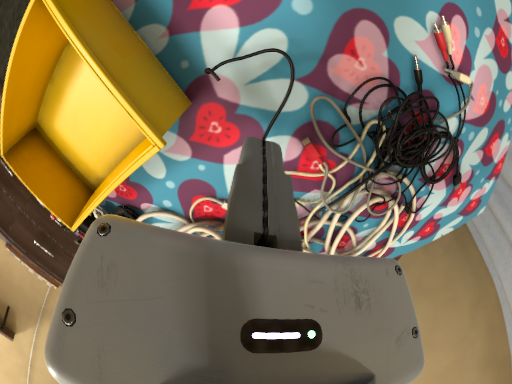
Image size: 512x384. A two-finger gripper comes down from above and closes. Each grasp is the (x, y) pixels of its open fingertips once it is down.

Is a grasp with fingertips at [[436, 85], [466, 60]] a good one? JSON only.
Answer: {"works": true}

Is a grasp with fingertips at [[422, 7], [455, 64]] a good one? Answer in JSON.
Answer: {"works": false, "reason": "finger_hits_object"}

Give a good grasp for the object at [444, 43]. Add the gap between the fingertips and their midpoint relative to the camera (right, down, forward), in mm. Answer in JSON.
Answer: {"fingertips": [[436, 77], [459, 49]], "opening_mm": 49, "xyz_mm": [179, -120, 90]}

